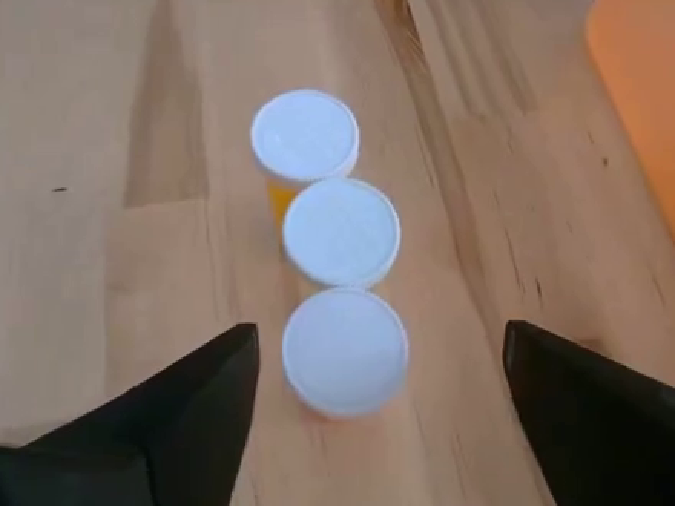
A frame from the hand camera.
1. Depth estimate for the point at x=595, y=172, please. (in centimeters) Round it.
I'd say 19 cm.
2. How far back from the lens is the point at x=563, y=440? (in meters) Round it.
The depth is 0.08 m.
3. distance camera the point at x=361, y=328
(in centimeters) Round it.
Roughly 10 cm from the viewpoint.
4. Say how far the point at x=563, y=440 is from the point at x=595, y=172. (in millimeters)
Estimated: 134 mm.
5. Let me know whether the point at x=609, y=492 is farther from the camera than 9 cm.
no
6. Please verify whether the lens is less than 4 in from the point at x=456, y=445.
no
